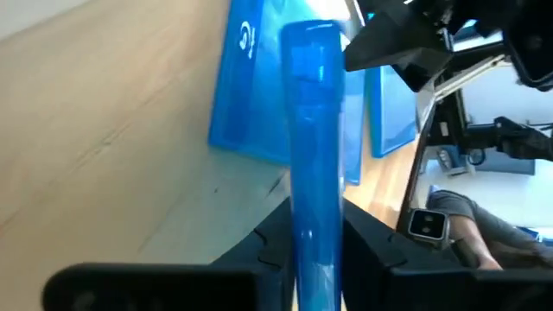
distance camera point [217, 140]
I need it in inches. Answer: It's roughly 6.4 inches from the lens.
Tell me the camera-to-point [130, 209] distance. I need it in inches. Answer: About 5.0 inches from the camera.
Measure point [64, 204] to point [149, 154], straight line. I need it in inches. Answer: About 1.6 inches.
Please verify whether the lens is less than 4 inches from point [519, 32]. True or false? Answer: false
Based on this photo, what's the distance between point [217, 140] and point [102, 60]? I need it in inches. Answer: roughly 2.6 inches
